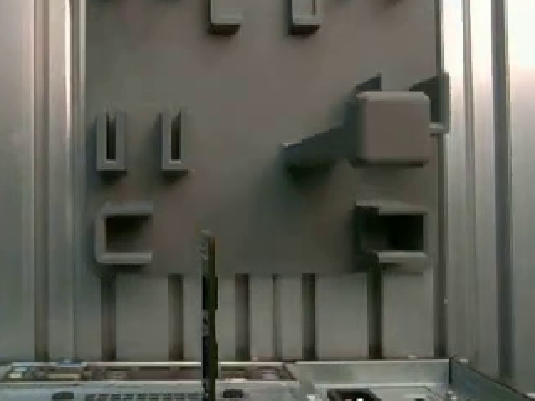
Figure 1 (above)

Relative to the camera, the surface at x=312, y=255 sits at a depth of 400 millimeters.
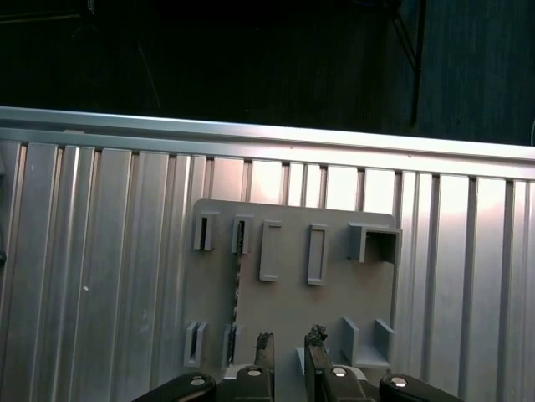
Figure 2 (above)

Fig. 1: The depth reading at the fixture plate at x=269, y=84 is 394 millimeters.
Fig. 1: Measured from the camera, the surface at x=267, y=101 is 394 millimeters away.
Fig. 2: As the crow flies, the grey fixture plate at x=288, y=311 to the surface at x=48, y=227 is 263 millimeters.
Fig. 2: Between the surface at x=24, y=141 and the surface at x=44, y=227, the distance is 94 millimeters.
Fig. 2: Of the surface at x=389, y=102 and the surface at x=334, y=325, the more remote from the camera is the surface at x=389, y=102.
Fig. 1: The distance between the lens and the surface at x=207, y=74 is 388 millimeters.
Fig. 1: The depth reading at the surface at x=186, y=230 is 386 millimeters.
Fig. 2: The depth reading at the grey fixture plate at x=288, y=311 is 333 millimeters.
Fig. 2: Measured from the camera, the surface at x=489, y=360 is 339 millimeters away.
